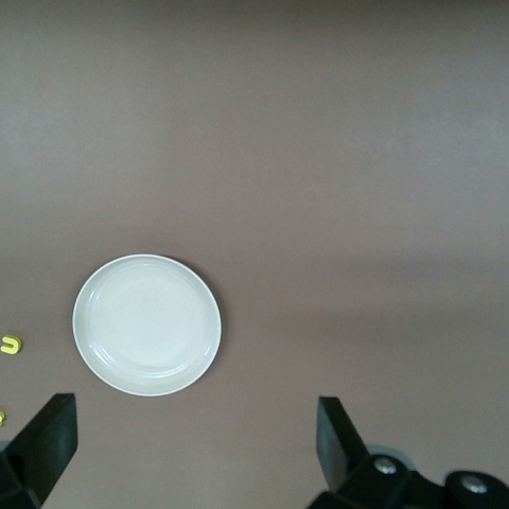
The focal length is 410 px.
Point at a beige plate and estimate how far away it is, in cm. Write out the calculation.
Pixel: (148, 325)
Opposite edges: (72, 325), (221, 325)
Size in the image = 221 - 72 = 149 px
Physical size ~ 20.0 cm
Depth = focal length * physical size / size in the image = 410 * 20.0 / 149 = 55.0 cm
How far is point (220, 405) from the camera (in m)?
0.59
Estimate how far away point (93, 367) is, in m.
0.56
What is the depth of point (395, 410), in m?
0.59
